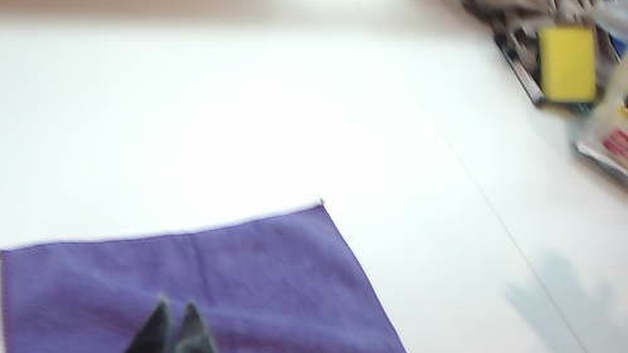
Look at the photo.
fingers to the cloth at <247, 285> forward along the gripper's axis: 263 millimetres
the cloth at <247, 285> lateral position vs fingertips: right: 19 millimetres
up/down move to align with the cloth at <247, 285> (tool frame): down: 276 millimetres
